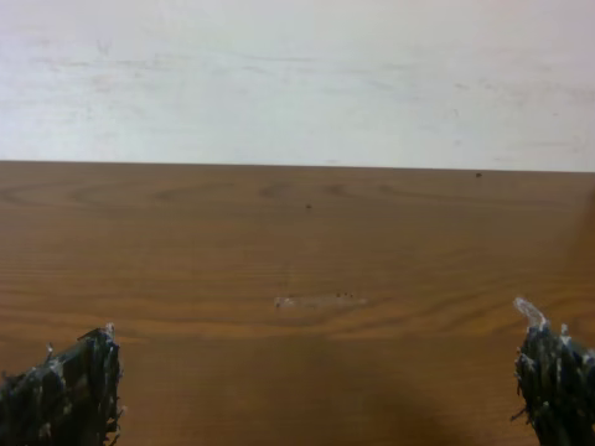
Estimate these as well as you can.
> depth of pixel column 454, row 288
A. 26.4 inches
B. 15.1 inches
B.
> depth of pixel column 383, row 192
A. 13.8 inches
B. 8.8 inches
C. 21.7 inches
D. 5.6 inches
C.
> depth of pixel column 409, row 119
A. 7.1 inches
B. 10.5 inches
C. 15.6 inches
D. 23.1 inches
D.
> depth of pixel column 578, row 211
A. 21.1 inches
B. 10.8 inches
A.
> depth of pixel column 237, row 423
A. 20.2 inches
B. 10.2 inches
B.
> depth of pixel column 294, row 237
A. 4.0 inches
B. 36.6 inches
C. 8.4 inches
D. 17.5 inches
D.
